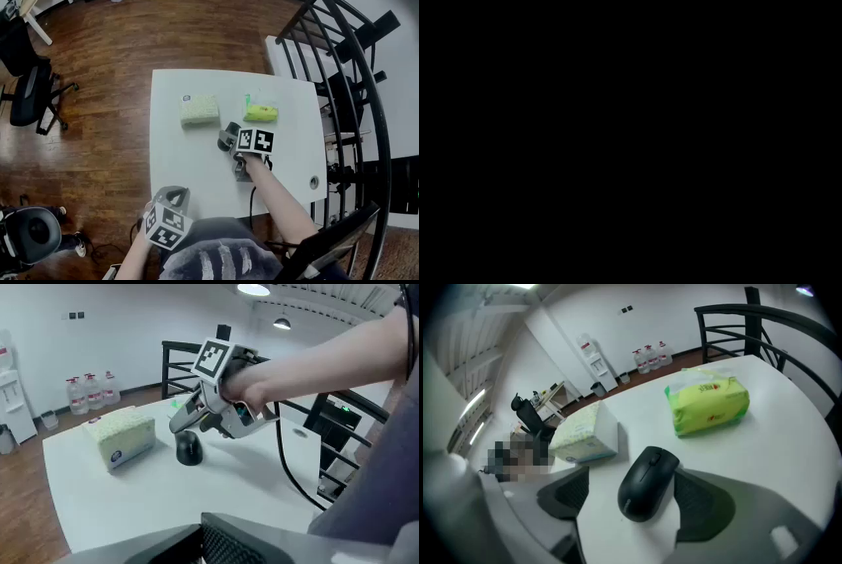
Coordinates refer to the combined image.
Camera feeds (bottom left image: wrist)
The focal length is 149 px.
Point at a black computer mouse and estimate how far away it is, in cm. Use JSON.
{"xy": [189, 448], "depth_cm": 32.3}
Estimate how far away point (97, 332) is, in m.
1.653
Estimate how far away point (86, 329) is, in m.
1.521
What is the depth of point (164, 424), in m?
0.450
